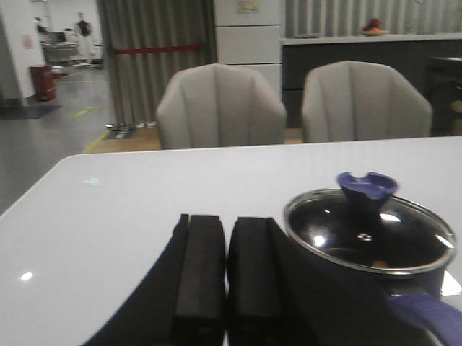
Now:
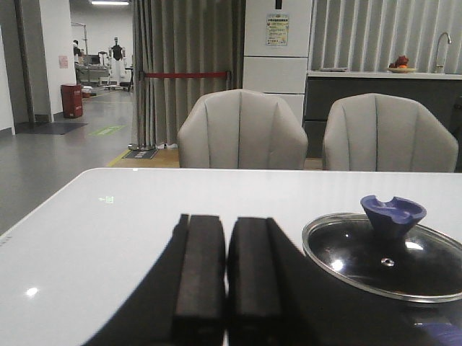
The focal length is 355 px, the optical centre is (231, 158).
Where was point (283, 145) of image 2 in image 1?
[262, 119]
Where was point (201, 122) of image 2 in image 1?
[178, 101]
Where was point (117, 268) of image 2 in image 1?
[106, 259]
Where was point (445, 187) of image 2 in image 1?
[419, 152]
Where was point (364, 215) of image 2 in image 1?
[341, 190]
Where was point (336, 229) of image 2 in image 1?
[315, 206]
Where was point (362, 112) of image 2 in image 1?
[338, 80]
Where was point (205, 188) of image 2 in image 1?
[187, 170]
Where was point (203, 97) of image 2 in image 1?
[178, 74]
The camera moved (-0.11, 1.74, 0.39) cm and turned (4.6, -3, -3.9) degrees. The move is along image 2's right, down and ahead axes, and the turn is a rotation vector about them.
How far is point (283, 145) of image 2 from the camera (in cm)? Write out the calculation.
Same point in image 1: (262, 119)
Lens distortion: small
Corrected for the turn = (262, 119) rotated by (-4.6, 3, 3.9) degrees = (282, 150)
Disparity in y = 150 − 145 = 5 px, too small to triangulate
Depth by eye ≈ 130.1 cm
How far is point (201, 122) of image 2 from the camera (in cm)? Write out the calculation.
Same point in image 1: (178, 101)
Lens distortion: small
Corrected for the turn = (178, 101) rotated by (-4.6, 3, 3.9) degrees = (200, 127)
Disparity in y = 127 − 122 = 5 px, too small to triangulate
Depth by eye ≈ 129.0 cm
